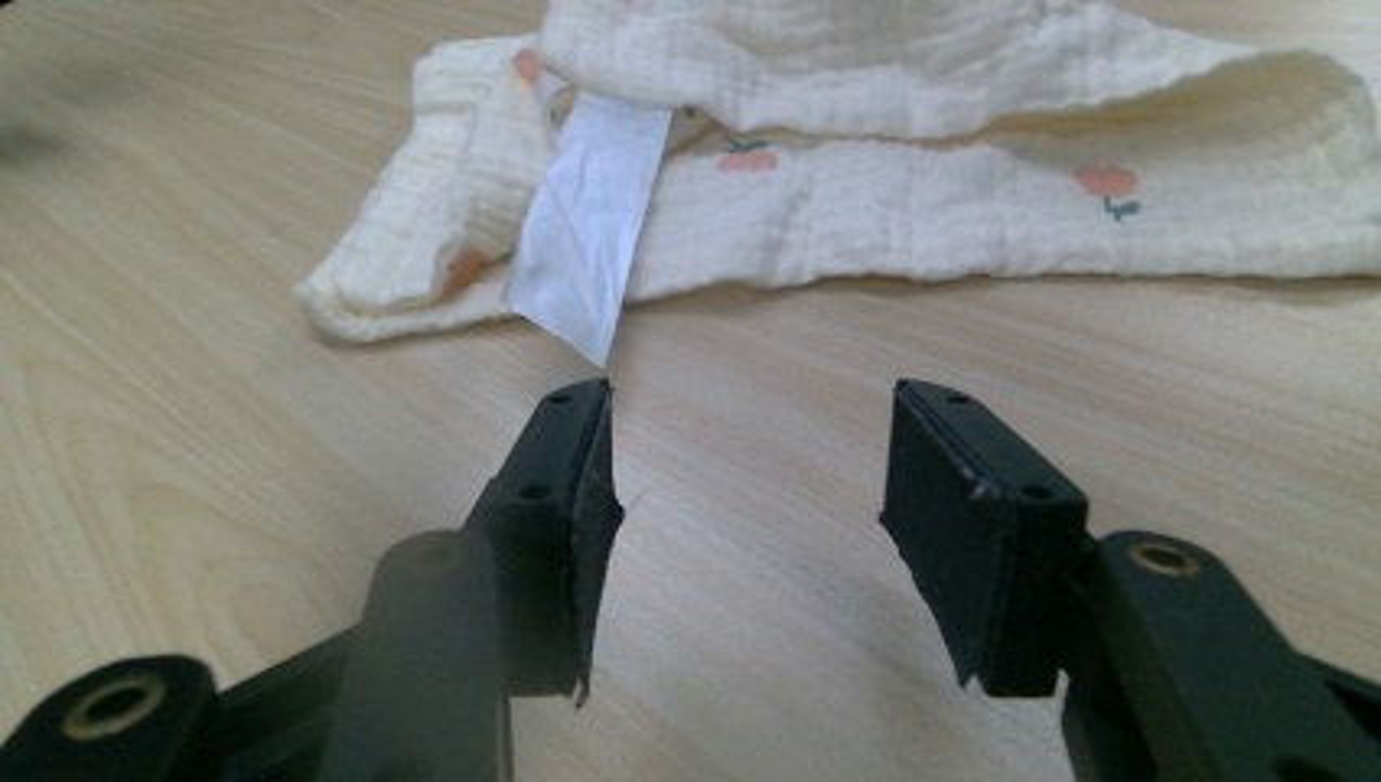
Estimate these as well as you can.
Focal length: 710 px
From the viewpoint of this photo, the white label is 18cm away.
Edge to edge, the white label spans 3cm.
